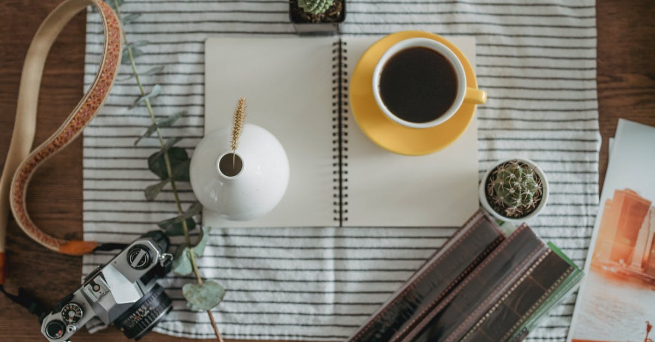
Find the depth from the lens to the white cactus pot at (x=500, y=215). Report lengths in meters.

0.666 m

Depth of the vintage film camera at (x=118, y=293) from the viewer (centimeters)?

61.9 cm

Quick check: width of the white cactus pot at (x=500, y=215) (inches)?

2.7 in

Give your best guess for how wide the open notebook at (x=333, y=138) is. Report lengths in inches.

11.3 in

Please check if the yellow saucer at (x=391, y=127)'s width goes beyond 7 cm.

yes

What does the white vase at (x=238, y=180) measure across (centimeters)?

9.1 cm

